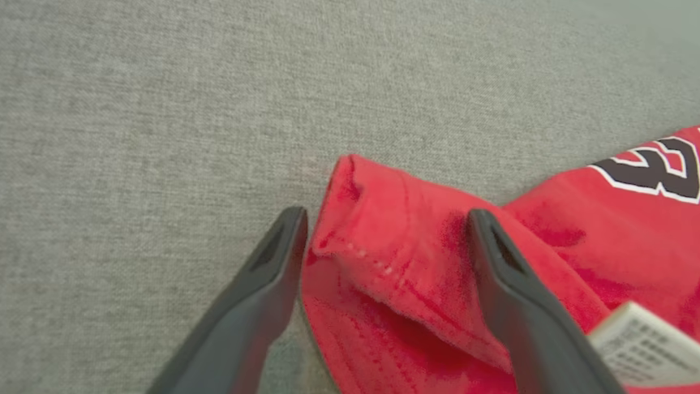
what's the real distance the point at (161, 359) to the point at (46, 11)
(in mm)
115

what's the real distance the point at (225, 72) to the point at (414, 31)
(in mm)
92

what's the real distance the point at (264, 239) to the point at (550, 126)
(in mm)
156

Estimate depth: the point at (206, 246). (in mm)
114

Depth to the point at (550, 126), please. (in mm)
187

